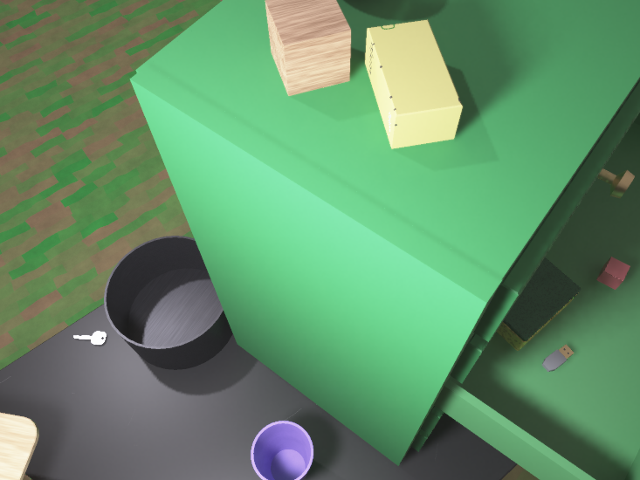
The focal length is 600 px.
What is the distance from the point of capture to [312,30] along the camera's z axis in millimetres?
380

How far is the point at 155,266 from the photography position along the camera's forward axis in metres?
0.912

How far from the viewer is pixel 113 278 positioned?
33.11 inches

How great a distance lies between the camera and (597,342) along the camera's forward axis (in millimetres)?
635

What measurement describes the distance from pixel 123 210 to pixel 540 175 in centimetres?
167.4

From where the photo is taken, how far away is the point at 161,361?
0.831 meters

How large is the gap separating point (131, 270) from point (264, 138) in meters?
0.550

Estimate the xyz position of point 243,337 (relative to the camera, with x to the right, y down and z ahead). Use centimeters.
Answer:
(-10.4, 13.2, 81.8)

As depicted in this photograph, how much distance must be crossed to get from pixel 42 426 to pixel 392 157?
688mm

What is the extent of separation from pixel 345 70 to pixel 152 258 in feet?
1.874

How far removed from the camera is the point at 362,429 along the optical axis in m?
0.766

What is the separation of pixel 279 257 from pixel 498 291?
0.191 metres

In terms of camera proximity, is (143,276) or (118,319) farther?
(143,276)

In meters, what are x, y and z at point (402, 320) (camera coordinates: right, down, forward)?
(0.059, 0.057, 0.425)

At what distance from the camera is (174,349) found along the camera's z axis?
0.788 metres

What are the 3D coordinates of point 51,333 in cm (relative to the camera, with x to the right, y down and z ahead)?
(-74.3, 26.0, 167.4)

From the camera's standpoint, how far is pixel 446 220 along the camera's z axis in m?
0.359

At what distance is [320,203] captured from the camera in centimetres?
37.3

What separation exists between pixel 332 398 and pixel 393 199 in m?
0.440
